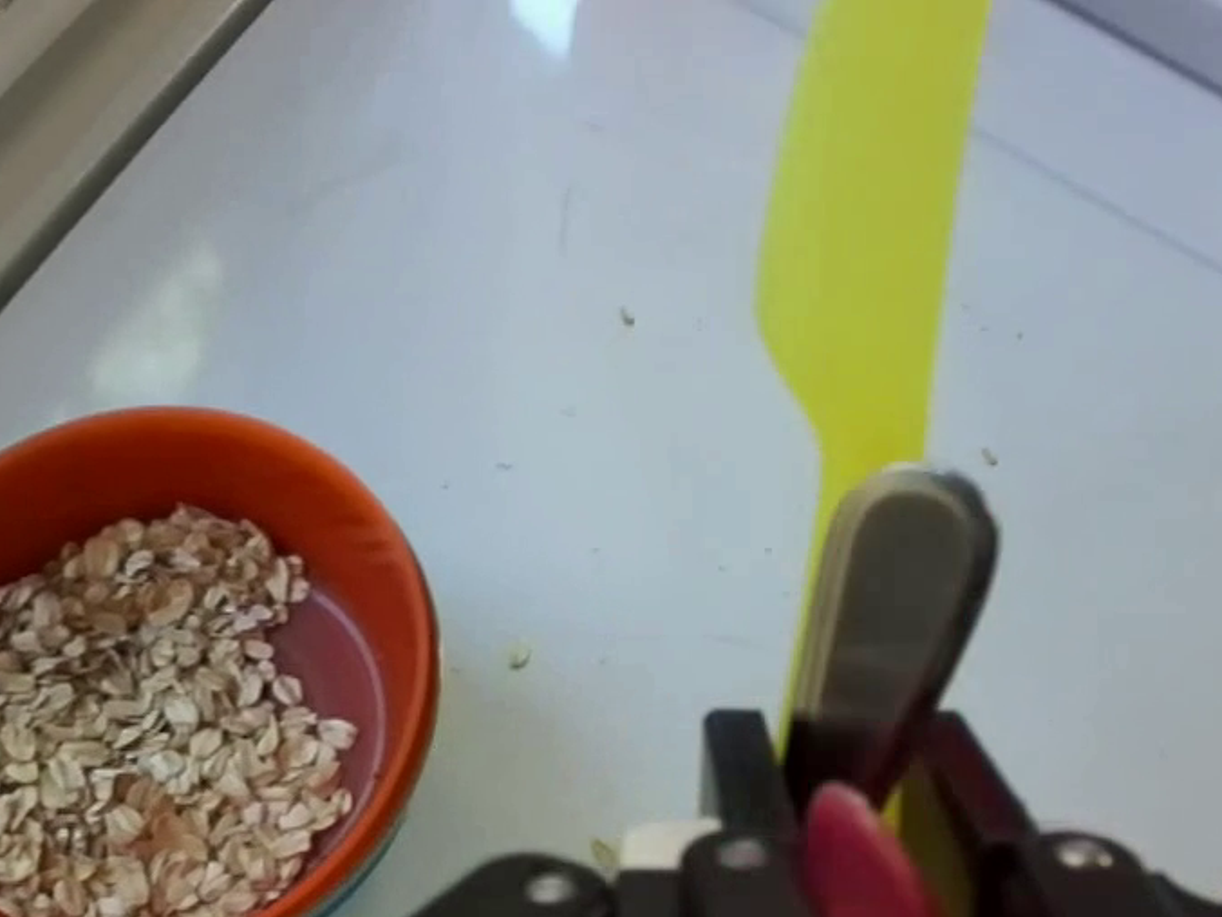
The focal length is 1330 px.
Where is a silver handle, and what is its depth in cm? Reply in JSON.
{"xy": [908, 559], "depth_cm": 14.9}
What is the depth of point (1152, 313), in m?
0.493
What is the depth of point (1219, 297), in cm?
50.6
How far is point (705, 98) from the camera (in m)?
0.472
